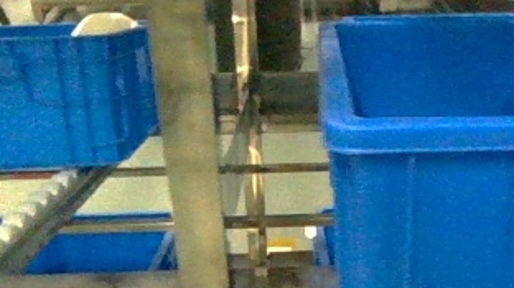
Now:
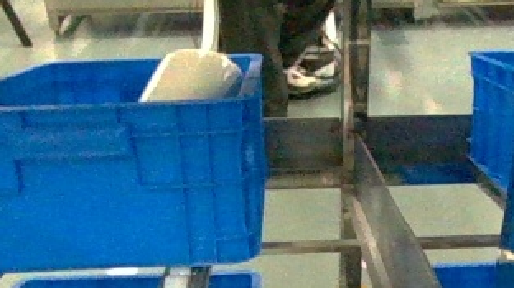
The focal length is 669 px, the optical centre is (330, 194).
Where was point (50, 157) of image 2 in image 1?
out of view
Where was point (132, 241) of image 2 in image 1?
[27, 146]
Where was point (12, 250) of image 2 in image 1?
out of view
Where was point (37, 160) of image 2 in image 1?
out of view
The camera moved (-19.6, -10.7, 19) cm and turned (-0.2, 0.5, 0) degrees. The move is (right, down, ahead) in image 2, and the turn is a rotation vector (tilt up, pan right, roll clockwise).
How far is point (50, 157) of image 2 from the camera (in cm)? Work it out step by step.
In image 1: out of view, so can't triangulate
Depth ≈ 59.2 cm
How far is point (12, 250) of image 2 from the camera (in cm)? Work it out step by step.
In image 1: out of view, so can't triangulate
Depth ≈ 62.2 cm
